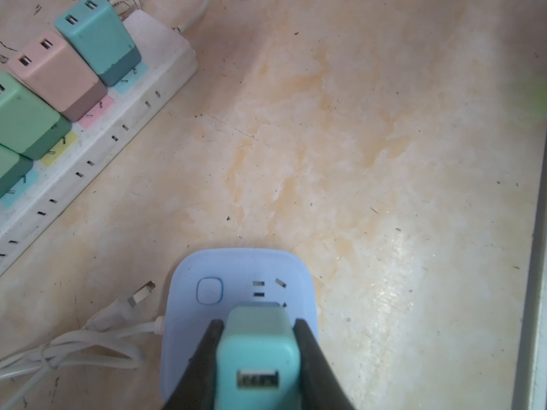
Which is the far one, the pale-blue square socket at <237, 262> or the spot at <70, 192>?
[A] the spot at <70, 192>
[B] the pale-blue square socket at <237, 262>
A
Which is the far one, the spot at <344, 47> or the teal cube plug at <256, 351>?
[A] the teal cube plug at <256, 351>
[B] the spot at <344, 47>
B
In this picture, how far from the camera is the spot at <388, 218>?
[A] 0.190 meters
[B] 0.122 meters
A
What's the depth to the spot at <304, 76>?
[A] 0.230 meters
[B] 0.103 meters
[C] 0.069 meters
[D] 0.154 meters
A
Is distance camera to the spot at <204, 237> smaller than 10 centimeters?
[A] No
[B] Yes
A
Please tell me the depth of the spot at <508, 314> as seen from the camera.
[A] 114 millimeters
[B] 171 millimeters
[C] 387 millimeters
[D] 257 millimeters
B
